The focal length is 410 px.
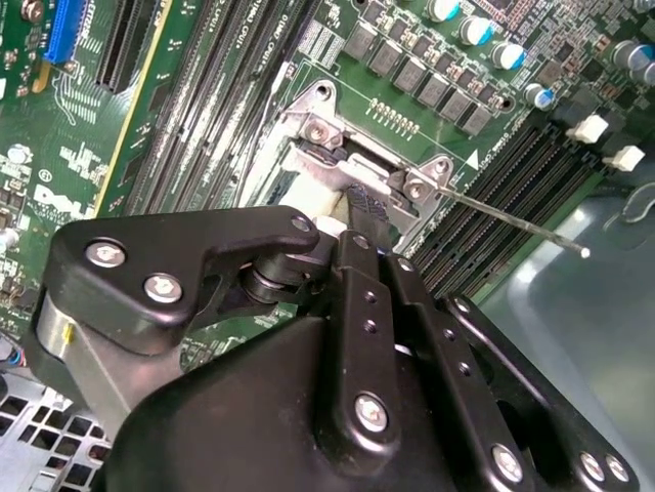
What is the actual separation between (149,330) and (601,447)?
9.3cm

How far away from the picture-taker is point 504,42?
139mm

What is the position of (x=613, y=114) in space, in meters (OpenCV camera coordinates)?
(0.106, -0.048, 0.148)

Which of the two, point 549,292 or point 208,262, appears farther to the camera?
point 549,292

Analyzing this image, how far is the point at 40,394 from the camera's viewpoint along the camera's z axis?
0.255 m

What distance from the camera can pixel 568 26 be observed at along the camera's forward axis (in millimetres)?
139

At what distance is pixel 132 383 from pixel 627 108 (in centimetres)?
18.6

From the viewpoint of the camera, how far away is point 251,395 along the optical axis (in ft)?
0.209

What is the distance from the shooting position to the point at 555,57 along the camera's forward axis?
0.471 feet

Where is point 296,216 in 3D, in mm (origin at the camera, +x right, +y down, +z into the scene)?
(-8, -8, 116)

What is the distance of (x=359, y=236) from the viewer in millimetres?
127

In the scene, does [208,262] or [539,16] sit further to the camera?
[539,16]

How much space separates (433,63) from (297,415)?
128 mm

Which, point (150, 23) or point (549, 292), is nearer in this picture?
point (150, 23)

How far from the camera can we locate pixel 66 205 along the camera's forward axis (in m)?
0.174

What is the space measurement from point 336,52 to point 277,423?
12.5cm

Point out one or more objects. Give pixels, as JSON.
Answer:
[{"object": "thin socket lever", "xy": [512, 219]}]

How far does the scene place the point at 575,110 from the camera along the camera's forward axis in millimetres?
136
